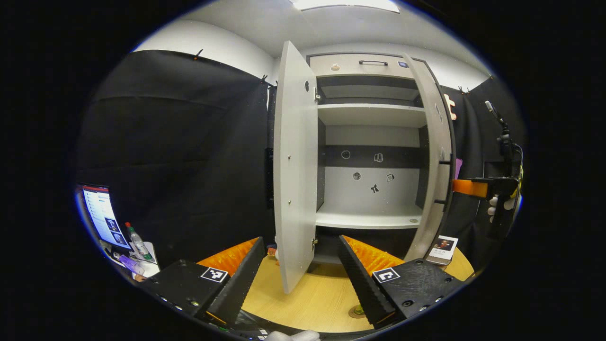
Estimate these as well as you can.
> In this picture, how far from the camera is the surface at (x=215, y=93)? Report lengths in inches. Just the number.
27.8
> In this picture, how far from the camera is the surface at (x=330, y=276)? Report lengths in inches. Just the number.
20.6
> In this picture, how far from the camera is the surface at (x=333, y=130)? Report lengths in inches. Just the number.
28.0
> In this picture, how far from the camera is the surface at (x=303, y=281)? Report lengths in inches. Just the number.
19.6
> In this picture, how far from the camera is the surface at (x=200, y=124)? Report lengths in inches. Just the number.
26.8
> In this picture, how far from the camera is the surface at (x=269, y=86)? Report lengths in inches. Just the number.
42.7
